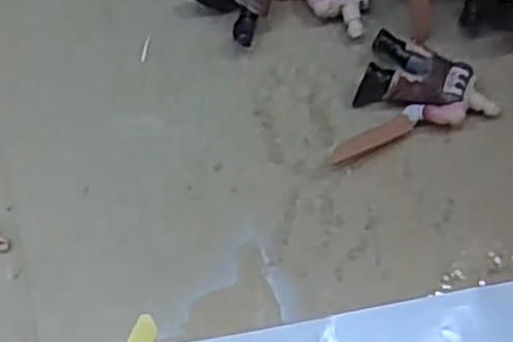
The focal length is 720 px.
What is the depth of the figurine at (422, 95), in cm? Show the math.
Opposite edges: (387, 29), (337, 165)
True size ≈ 6.3 cm
Apparent size = √((387 - 337)² + (165 - 29)²) = 145 px
Depth = focal length · true size / apparent size = 720 · 6.3 / 145 = 31.3 cm
